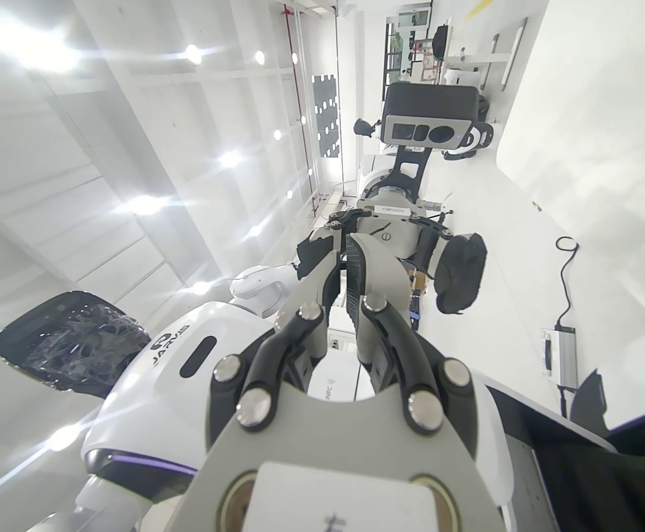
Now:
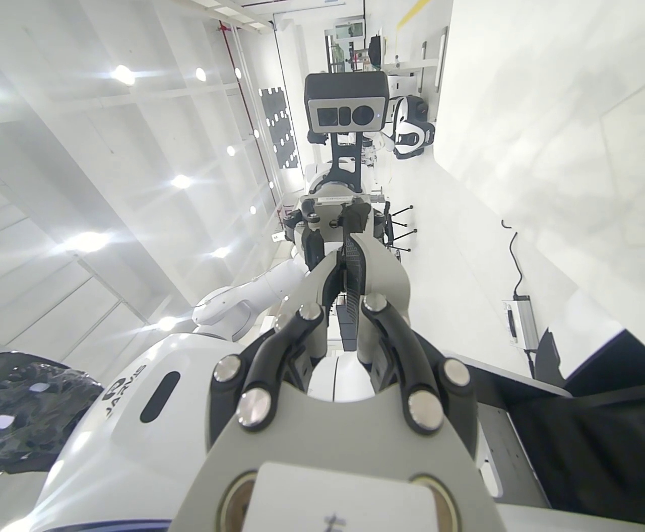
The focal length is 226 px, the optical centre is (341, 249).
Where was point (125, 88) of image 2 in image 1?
[193, 66]
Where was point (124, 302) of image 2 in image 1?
[168, 262]
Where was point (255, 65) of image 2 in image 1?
[311, 51]
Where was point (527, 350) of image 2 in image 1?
[561, 387]
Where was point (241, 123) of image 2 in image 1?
[290, 108]
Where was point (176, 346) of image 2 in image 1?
[214, 313]
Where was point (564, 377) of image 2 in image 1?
[609, 427]
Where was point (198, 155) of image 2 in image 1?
[248, 136]
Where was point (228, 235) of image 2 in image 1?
[264, 215]
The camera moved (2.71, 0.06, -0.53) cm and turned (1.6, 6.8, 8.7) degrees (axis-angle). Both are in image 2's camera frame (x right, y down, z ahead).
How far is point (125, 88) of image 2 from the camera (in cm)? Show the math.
In image 1: (193, 66)
Lens distortion: small
Corrected for the turn = (193, 66) rotated by (-1.6, -6.8, -8.7) degrees = (126, 87)
Shift in x = 126 - 125 = 1 px, too small to triangulate
Depth ≈ 373.6 cm
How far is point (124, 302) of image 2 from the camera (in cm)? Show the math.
In image 1: (168, 262)
Lens distortion: small
Corrected for the turn = (168, 262) rotated by (-1.6, -6.8, -8.7) degrees = (125, 301)
Shift in x = 125 - 124 = 1 px, too small to triangulate
Depth ≈ 360.5 cm
